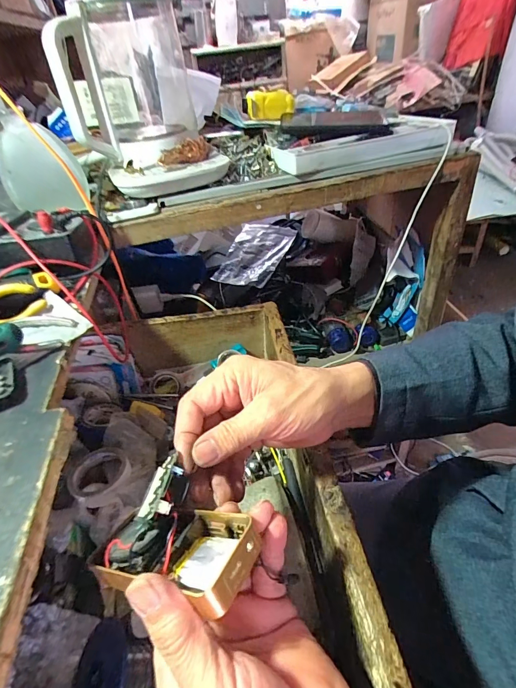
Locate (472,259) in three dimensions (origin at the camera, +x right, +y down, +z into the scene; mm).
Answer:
(990, -389, 1671)

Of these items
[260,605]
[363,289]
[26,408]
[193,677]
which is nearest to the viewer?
[193,677]

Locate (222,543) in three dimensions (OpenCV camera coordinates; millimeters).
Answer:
(-21, 117, 212)

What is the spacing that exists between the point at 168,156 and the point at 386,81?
2.176 meters

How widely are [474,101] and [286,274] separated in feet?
7.359

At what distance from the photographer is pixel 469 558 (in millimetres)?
335

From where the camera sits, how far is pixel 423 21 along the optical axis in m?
2.069

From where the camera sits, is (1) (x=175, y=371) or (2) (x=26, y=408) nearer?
(2) (x=26, y=408)

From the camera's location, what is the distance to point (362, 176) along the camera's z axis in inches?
20.40

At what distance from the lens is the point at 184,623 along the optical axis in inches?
6.65

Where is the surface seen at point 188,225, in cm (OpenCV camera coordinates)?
(-9.6, -16.3, 49.7)

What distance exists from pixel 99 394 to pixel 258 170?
15.16 inches

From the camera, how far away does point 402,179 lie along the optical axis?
52.5cm

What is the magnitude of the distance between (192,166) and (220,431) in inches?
15.67

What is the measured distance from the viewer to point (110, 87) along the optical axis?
59.1cm

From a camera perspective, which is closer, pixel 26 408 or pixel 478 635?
pixel 26 408

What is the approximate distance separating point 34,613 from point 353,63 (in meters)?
2.936

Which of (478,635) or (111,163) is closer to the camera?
(478,635)

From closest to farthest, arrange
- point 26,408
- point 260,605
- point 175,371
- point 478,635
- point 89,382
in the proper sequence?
point 260,605
point 26,408
point 478,635
point 89,382
point 175,371

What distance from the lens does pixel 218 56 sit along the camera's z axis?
78.95 inches

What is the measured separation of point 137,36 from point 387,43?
241.9 cm

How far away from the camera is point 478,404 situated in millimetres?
316

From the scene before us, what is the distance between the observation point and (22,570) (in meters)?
0.188
